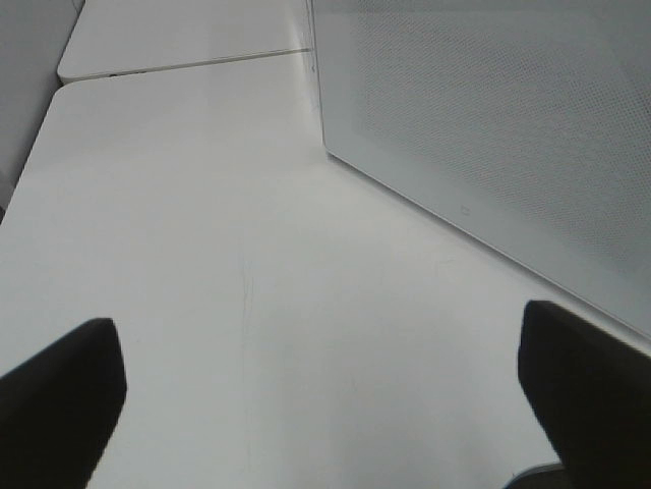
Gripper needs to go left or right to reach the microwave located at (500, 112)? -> For the microwave located at (500, 112), it's right.
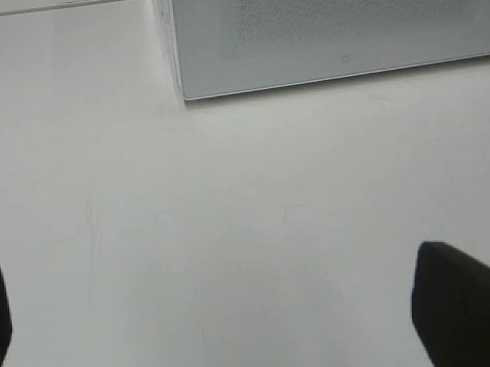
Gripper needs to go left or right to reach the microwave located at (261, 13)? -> For the microwave located at (261, 13), it's right.
